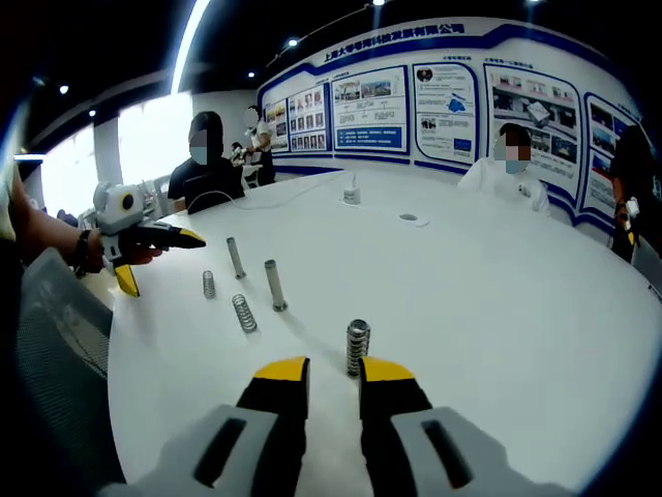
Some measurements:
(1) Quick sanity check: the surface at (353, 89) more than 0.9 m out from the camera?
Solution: yes
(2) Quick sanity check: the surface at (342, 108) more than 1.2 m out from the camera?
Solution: yes
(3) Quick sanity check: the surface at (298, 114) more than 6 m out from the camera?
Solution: no
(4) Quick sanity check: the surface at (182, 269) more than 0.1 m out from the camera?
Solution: yes
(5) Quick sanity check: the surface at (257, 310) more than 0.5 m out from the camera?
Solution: no
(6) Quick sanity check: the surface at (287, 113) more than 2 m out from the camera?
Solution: yes
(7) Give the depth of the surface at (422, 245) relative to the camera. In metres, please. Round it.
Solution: roughly 0.3 m
